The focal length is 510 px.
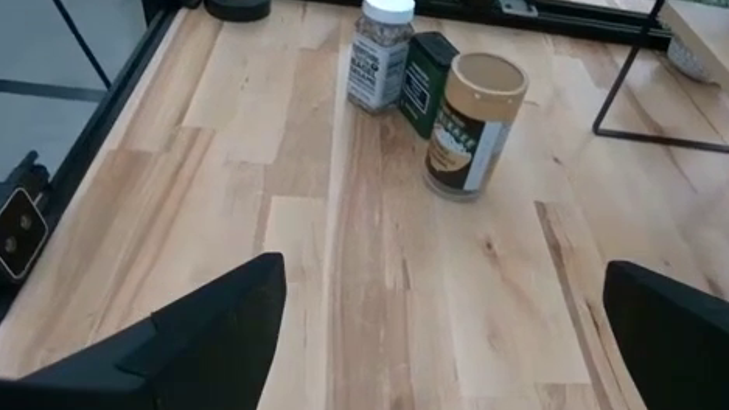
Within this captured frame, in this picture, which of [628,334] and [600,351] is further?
[600,351]

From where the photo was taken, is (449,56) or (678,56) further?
(678,56)

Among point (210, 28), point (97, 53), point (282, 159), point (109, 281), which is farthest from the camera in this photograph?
point (97, 53)

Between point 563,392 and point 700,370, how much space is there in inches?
10.62

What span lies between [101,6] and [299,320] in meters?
2.336

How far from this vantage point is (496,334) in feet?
1.117

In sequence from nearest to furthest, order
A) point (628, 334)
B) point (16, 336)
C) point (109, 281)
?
1. point (628, 334)
2. point (16, 336)
3. point (109, 281)

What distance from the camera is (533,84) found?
0.574 metres

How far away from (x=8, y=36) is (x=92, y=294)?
6.992ft

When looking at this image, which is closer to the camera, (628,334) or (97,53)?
(628,334)

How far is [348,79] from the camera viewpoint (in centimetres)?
48.9

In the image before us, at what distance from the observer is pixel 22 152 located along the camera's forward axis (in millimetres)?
1566

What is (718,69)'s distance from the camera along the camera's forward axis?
1.143 feet

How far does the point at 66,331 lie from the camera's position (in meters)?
0.310

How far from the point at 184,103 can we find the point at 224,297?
16.72 inches

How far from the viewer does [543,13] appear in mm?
676

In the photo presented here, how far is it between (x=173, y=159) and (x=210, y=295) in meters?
0.362

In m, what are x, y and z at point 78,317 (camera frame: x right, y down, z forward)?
(-0.172, 0.068, 0.317)

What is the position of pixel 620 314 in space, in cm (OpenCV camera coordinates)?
(5.1, 2.2, 9.7)

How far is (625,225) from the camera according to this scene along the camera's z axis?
1.407ft

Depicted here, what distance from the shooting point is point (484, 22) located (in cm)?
66.4

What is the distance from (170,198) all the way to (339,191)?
0.423 feet

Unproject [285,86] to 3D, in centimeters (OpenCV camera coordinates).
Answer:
(-7.9, -12.0, 50.9)
